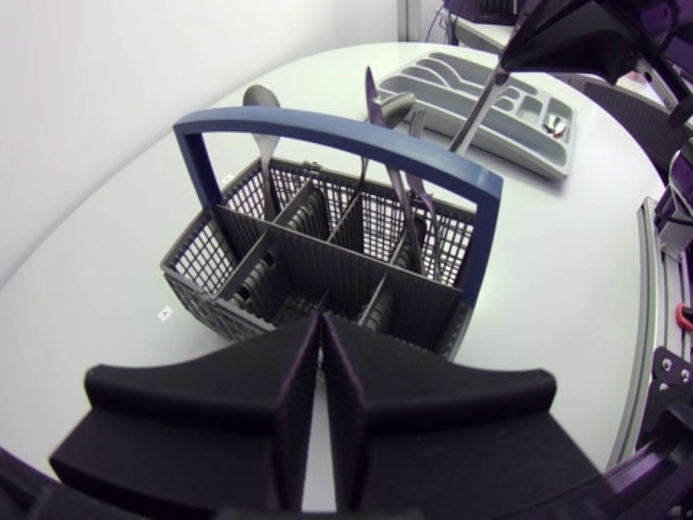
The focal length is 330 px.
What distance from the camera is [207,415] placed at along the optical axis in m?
0.037

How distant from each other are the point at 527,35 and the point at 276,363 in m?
0.194

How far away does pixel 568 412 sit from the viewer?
0.242 meters

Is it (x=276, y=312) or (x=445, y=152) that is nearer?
(x=445, y=152)

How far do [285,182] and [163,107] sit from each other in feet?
1.585

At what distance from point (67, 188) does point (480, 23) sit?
1514 millimetres

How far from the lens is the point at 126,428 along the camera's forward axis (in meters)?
0.034

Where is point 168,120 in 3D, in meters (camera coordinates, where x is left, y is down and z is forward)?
(0.386, -0.301, 0.590)

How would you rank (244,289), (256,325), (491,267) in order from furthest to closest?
(491,267)
(244,289)
(256,325)

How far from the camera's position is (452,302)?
0.209 m

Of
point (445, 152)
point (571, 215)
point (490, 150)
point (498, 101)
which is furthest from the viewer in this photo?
point (498, 101)

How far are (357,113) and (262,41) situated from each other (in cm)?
39.2

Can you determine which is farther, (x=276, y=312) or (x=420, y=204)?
(x=276, y=312)

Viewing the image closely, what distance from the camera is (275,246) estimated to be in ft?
0.863

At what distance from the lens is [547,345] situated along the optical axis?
28.7 cm

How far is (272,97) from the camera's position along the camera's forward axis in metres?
0.262

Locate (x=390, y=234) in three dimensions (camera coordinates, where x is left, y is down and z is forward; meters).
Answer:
(-0.041, -0.023, 0.303)

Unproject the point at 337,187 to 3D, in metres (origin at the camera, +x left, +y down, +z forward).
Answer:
(0.008, -0.066, 0.290)

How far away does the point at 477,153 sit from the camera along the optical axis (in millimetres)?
472

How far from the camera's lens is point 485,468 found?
0.034 meters

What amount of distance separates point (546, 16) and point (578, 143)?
510 mm

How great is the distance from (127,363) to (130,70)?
54.0 cm
